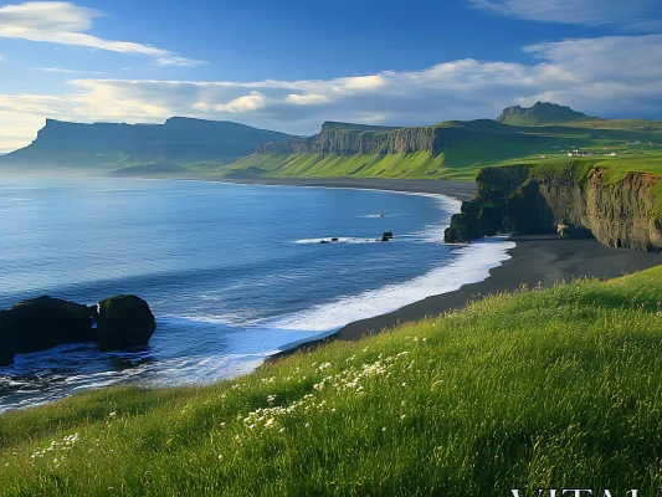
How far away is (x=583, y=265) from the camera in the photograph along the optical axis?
6058 centimetres

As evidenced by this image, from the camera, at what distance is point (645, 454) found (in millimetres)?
6113

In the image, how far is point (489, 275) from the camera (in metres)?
56.1

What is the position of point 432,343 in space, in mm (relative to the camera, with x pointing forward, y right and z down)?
(12428, 2287, 2133)

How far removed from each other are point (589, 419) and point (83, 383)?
98.7 feet

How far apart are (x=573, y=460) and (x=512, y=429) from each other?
2.65ft

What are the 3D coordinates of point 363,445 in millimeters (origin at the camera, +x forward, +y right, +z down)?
(6297, 368, 2230)

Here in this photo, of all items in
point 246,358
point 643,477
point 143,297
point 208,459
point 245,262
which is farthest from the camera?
point 245,262

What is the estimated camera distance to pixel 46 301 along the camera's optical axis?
131 feet

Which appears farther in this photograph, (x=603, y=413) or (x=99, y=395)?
(x=99, y=395)

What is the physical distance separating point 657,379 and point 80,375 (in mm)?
31656

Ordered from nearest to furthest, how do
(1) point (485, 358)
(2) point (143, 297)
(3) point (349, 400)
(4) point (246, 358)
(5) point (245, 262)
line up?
(3) point (349, 400) < (1) point (485, 358) < (4) point (246, 358) < (2) point (143, 297) < (5) point (245, 262)

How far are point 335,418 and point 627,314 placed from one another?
979 cm

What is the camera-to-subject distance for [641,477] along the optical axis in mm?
5479

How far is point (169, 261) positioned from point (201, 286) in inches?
582

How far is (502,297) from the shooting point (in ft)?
64.9

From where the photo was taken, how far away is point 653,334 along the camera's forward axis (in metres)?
10.7

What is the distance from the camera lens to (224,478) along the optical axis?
5965 millimetres

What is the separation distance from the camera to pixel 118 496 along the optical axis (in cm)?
590

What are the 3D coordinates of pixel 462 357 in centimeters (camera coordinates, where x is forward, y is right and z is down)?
(1000, 238, 197)

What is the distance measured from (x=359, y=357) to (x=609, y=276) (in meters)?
47.3

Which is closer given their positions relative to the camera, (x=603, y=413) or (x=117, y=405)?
(x=603, y=413)

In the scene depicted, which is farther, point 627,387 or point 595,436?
point 627,387
